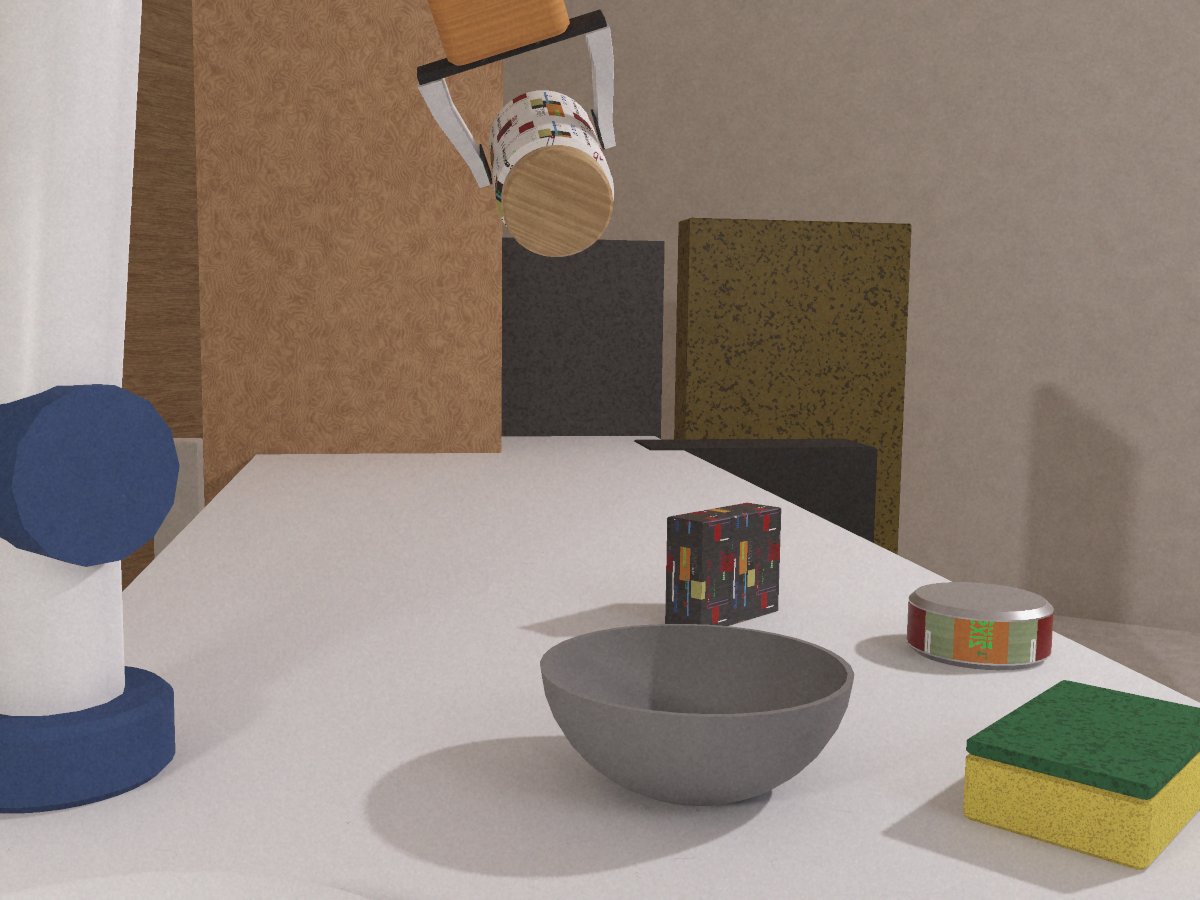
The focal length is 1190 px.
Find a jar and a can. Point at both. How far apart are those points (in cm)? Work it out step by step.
Jar: pixel (550, 174), depth ~ 72.0 cm
Can: pixel (980, 625), depth ~ 69.1 cm
Difference in the image plane ~ 36.8 cm
Depth difference = 72.0 - 69.1 = 2.9 cm
Straight-line distance = sqrt(difference in the image plane**2 + depth difference**2) = sqrt(36.8**2 + 2.9**2) = 36.9 cm
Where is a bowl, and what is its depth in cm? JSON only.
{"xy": [696, 685], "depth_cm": 58.0}
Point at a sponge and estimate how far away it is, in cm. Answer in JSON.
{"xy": [1088, 772], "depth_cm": 45.3}
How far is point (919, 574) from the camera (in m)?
0.953
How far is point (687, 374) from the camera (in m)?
3.004
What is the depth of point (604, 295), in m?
1.964
